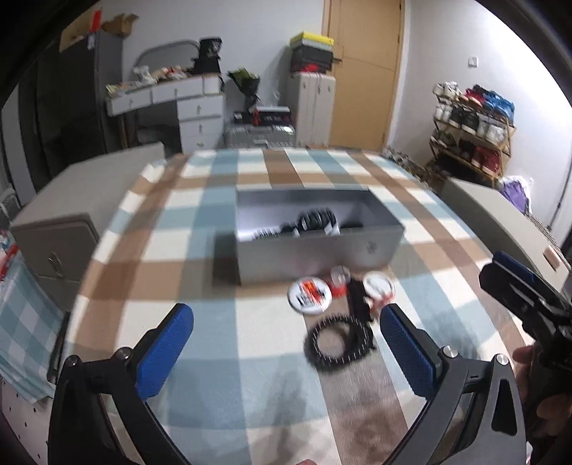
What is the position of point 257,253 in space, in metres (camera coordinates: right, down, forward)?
(-0.025, 0.008, 0.195)

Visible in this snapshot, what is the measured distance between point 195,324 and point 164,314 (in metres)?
0.04

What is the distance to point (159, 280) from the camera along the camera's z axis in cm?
21.7

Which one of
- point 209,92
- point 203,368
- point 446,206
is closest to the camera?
point 203,368

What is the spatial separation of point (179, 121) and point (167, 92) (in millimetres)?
262

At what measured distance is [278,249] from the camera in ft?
0.64

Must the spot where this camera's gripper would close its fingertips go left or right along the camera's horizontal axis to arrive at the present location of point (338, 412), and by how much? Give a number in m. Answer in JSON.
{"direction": "right", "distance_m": 0.040}

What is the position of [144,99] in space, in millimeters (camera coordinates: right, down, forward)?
(-1019, -1046, 1076)

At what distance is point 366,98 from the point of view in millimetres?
1790

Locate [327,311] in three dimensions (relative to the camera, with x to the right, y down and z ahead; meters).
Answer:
(0.040, 0.065, 0.207)

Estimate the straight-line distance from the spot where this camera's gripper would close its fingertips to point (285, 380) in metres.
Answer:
0.08

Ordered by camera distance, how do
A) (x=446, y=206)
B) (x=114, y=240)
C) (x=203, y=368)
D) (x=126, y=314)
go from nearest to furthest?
(x=203, y=368) → (x=126, y=314) → (x=114, y=240) → (x=446, y=206)

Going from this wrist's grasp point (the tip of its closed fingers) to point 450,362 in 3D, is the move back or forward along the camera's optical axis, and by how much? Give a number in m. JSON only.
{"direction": "back", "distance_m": 0.077}

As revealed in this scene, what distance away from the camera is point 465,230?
34.7 cm

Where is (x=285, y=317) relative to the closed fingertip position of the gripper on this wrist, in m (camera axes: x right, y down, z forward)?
(-0.001, 0.034, 0.069)

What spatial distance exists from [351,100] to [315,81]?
0.78m

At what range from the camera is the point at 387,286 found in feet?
0.76

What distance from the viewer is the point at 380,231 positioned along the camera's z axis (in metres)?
0.21

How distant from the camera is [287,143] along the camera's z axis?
1359 mm

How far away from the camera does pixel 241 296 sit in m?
0.21

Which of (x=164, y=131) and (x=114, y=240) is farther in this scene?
(x=164, y=131)

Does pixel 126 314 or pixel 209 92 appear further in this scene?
pixel 209 92

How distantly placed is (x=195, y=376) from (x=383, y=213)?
10.51 inches

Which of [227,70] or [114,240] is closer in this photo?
[114,240]

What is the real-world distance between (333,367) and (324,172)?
41.1 cm

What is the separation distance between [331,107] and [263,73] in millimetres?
733

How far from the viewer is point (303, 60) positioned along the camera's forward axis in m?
1.21
